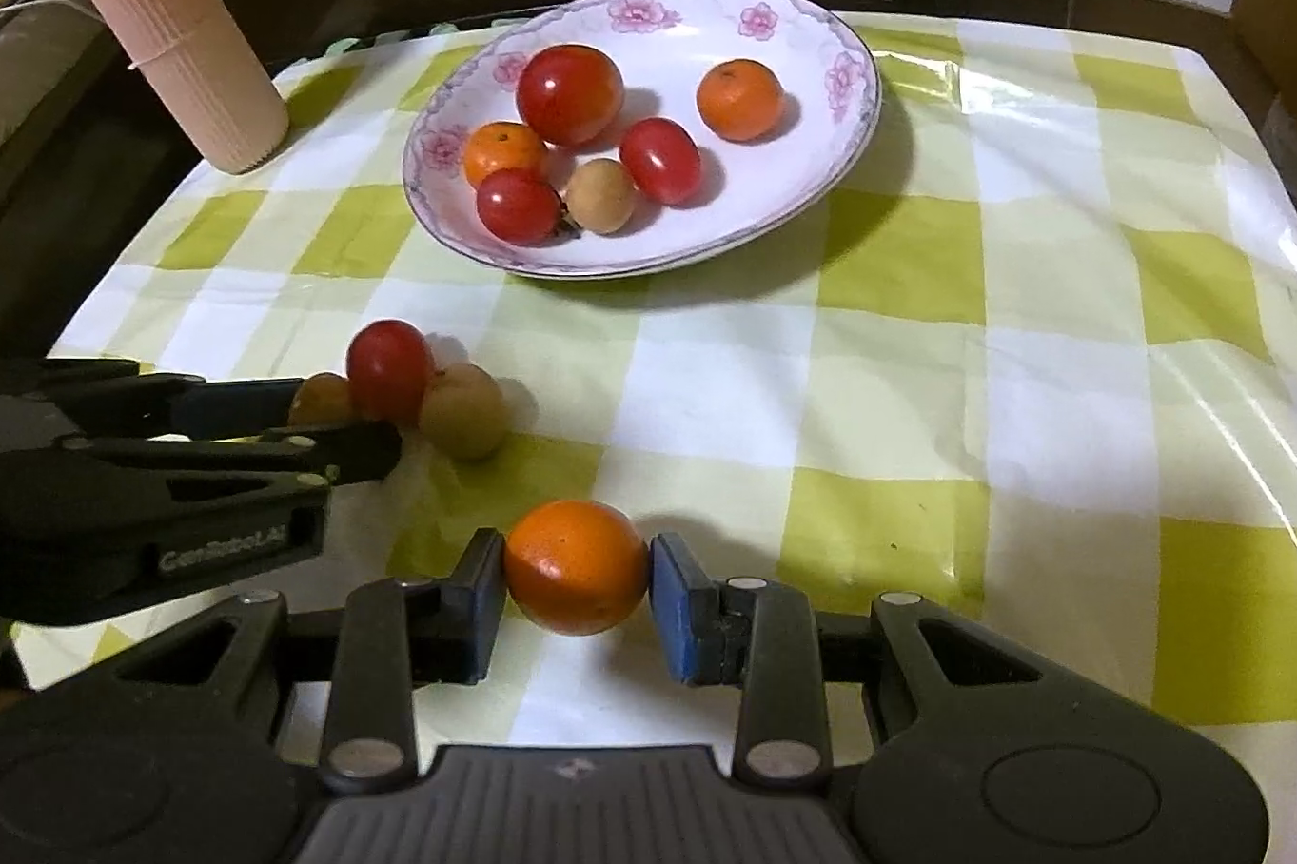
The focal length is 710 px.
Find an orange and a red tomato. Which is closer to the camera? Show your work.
Orange: at (575, 558), depth ≈ 13.1 cm
Red tomato: at (569, 94), depth ≈ 25.7 cm
Compare the depths: 13.1 < 25.7
Closer: orange
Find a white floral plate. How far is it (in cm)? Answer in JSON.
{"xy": [664, 34], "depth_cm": 29.9}
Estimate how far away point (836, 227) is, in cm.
23.1
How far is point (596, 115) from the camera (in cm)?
26.2
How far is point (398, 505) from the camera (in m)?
0.22
